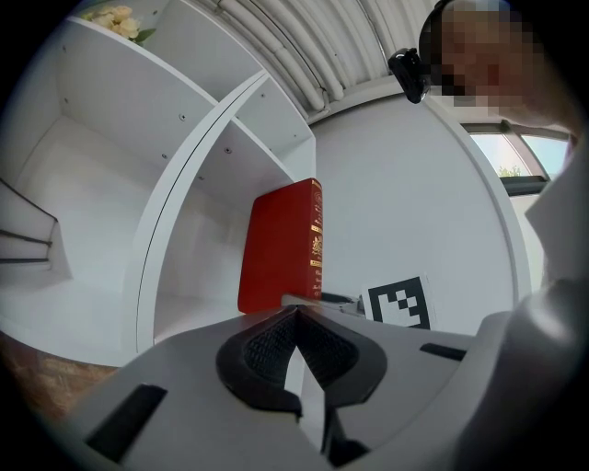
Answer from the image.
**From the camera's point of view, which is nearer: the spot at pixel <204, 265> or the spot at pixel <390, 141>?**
spot at pixel <204, 265>

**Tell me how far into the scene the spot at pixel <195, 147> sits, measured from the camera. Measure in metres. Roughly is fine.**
0.13

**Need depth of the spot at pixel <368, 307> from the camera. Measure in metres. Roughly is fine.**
0.12

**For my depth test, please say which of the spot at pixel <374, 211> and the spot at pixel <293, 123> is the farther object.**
spot at pixel <374, 211>

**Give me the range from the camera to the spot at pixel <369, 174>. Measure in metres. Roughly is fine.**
0.66

